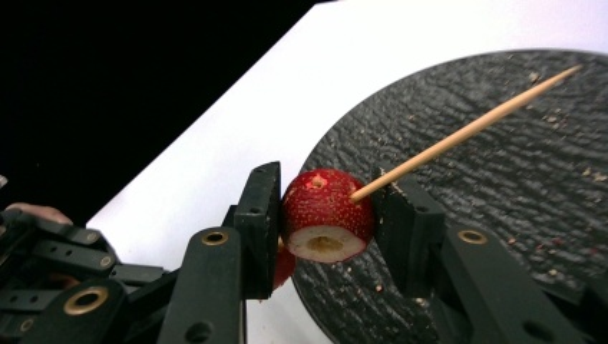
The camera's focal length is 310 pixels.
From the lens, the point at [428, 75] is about 22.9 cm away.
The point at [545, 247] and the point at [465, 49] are 18.9 cm apart.
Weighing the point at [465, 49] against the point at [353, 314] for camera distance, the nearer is the point at [353, 314].
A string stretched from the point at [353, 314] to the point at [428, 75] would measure 17.5 cm.
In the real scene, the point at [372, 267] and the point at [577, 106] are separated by 13.6 cm, point to point.
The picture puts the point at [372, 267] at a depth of 17.0 cm.
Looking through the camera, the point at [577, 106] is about 16.1 cm away.
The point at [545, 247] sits 13.5 cm from the camera.
